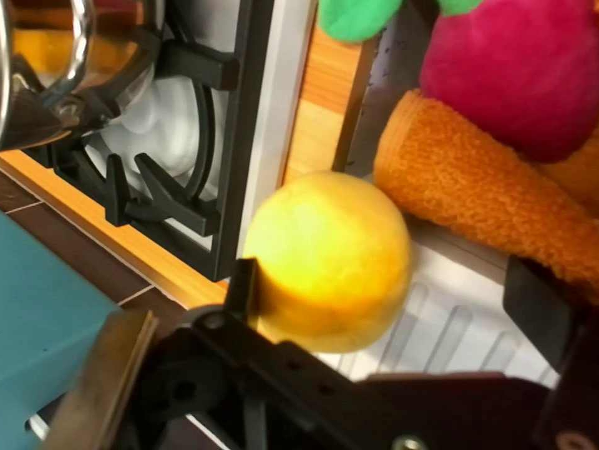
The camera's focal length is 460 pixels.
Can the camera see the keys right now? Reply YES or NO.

NO

Can you see the smooth round orange plushy? Reply YES or NO.

YES

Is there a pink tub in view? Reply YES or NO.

NO

